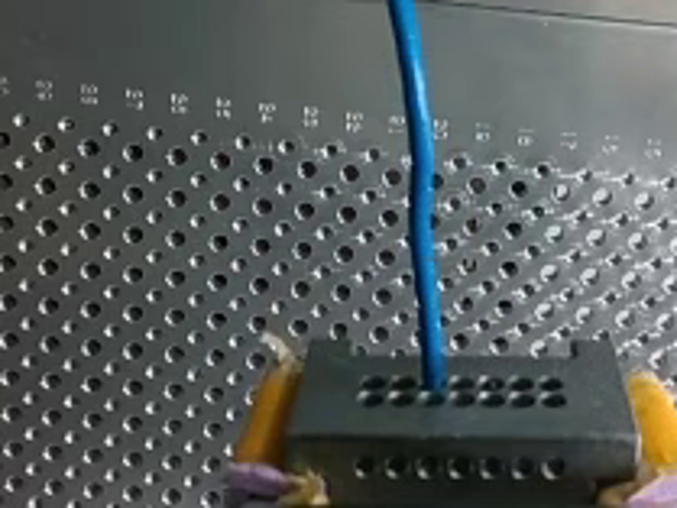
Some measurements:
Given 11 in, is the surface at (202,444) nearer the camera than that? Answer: No.
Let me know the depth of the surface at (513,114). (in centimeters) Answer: 44.1 cm.
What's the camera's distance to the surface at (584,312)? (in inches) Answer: 18.5 in.
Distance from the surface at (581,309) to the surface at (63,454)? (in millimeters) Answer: 274 mm.
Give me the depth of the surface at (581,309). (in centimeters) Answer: 46.9 cm.
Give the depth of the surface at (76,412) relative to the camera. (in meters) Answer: 0.511 m.
